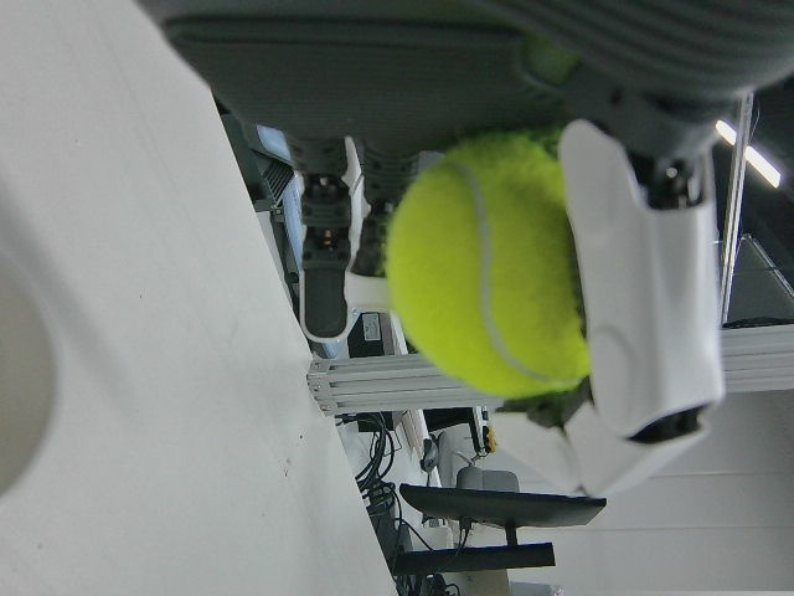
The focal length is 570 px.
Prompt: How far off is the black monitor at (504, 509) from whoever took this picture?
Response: 37.3 in.

